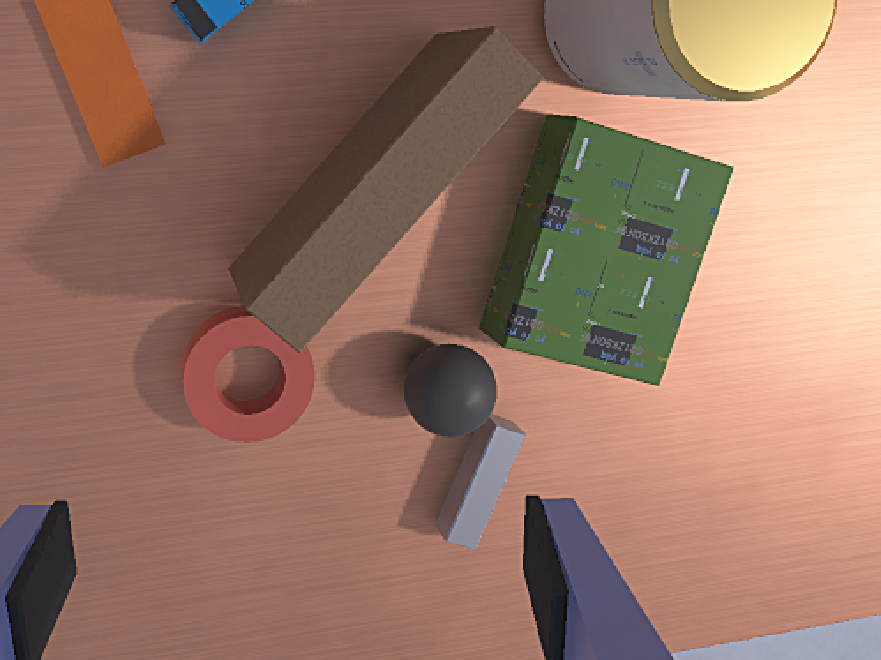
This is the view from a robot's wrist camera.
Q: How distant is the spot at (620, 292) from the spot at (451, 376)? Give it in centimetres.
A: 9cm
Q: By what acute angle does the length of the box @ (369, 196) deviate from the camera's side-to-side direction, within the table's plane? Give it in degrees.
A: 46°
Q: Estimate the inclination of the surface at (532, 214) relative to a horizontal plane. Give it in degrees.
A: 90°
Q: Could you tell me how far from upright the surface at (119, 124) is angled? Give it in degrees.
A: 90°
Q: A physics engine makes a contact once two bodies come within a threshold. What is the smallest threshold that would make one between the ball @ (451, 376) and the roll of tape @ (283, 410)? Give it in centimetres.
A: 4cm
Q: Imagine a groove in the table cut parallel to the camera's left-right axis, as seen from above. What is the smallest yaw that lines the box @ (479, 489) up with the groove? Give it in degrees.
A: 66°
